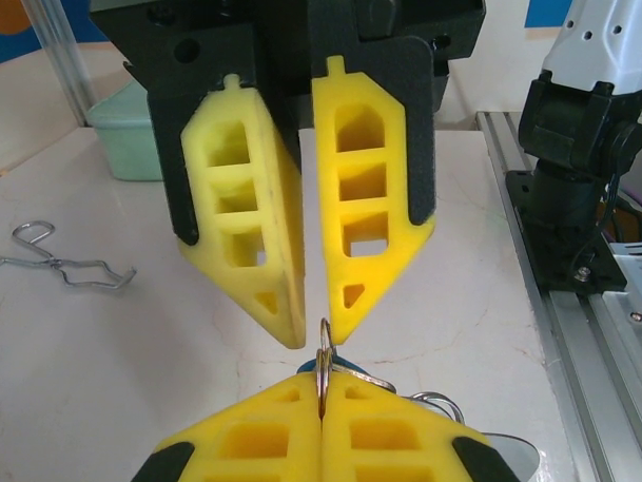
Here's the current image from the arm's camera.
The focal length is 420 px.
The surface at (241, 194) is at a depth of 3.9 in.
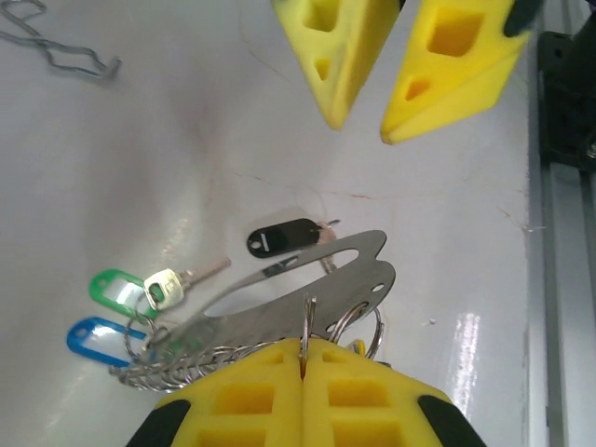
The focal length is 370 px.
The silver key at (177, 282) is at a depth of 8.8 in.
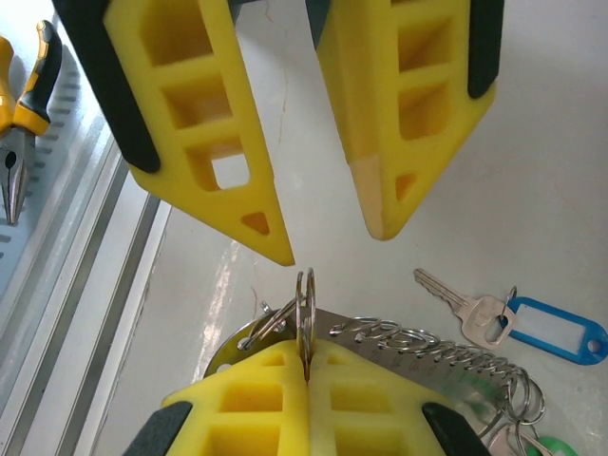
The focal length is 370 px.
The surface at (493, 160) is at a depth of 8.5 in.
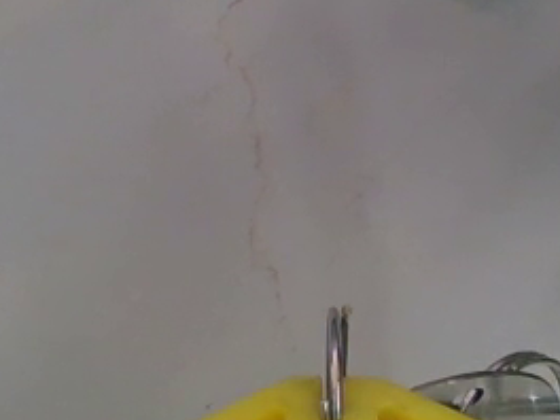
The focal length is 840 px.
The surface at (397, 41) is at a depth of 14.2 in.
